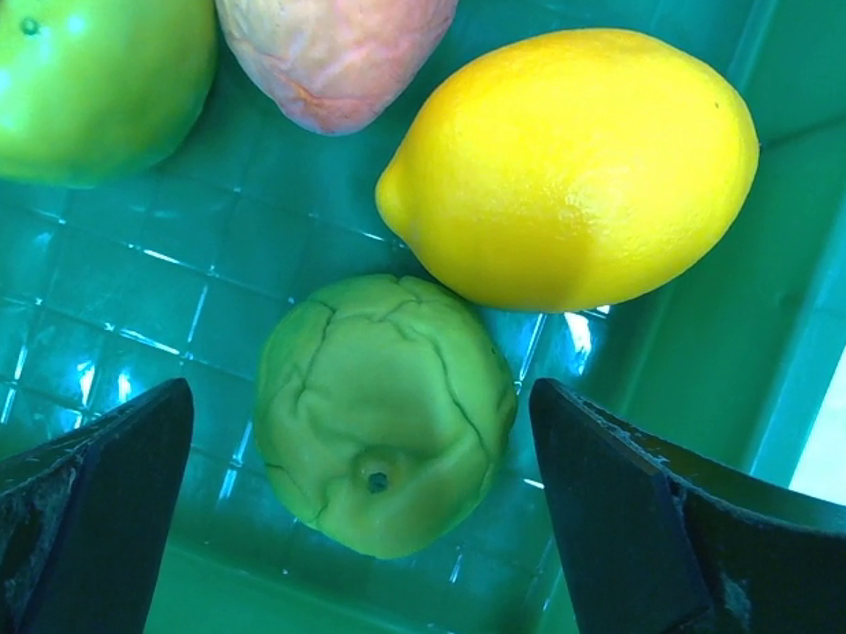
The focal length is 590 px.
<question>Depth estimate for the wrinkled green fruit near x=383, y=408, please.</question>
<answer>It's 12.2 cm away.</answer>
<question>Depth estimate for the green apple near x=30, y=66, please.</question>
<answer>It's 11.7 cm away.</answer>
<question>Depth estimate for the peach near x=338, y=37, please.</question>
<answer>It's 12.9 cm away.</answer>
<question>Depth estimate for the yellow lemon near x=570, y=163, please.</question>
<answer>It's 12.2 cm away.</answer>
<question>Any idea how wide the wrinkled green fruit near x=383, y=408 is?</question>
<answer>My estimate is 6.0 cm.</answer>
<question>Kindly provide the distance between the green apple near x=30, y=66 and the yellow lemon near x=570, y=163.</question>
<answer>11.1 cm or so.</answer>
